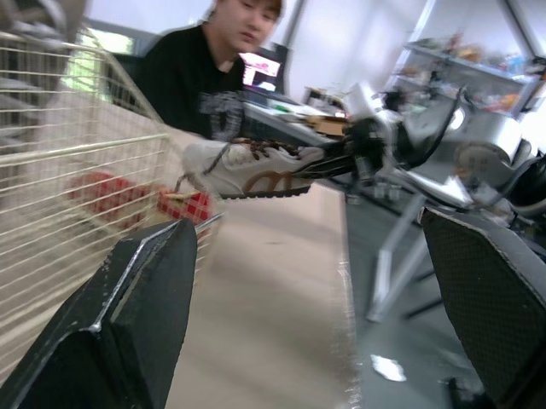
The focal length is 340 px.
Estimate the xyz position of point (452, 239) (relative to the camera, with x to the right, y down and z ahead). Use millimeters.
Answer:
(44, 9, 83)

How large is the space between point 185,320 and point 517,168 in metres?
0.345

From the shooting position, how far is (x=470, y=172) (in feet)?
1.080

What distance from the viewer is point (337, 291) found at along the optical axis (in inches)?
15.52

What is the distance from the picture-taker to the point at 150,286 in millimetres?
64

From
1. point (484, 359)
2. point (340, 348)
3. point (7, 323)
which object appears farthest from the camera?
point (340, 348)

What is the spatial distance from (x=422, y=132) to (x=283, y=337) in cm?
23.9

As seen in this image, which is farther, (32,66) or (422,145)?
(422,145)

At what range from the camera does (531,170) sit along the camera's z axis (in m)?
0.317

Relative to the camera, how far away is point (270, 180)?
1.254ft

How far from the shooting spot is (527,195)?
0.319m

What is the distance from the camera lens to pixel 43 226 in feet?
1.018

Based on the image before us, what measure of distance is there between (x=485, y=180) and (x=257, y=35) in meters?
0.849

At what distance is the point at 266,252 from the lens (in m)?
0.415

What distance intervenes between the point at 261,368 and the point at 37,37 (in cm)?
27.6

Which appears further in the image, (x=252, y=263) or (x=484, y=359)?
(x=252, y=263)

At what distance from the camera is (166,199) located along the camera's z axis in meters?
0.344

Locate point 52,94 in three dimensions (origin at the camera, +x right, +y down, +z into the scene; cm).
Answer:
(-16.6, -8.1, 24.7)

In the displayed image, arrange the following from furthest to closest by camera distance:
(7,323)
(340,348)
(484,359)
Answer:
(340,348) → (7,323) → (484,359)

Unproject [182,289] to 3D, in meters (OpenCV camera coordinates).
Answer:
(-0.023, 0.021, 0.083)

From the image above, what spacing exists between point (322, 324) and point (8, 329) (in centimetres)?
25.4

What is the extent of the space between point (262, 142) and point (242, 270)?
5.59 inches

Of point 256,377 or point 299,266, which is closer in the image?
point 256,377
